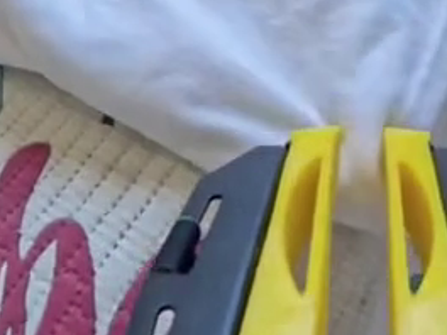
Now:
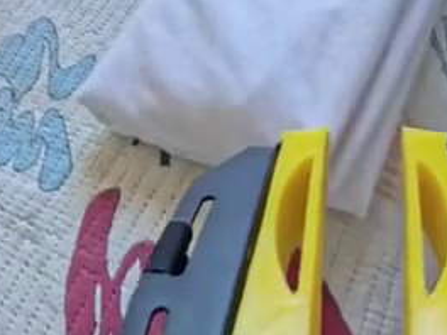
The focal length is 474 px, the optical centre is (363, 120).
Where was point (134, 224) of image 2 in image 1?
[59, 194]
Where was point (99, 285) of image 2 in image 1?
[5, 263]
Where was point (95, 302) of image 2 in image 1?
out of view
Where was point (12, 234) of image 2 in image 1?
out of view
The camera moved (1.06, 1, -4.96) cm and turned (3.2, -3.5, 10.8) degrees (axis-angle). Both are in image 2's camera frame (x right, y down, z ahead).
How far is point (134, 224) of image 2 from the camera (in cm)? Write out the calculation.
Same point in image 1: (59, 194)
Lens distortion: too large to triangulate
Depth by eye ~ 23.8 cm
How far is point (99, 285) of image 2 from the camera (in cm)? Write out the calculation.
Same point in image 1: (5, 263)
Lens distortion: too large to triangulate
Depth by eye ~ 21.4 cm
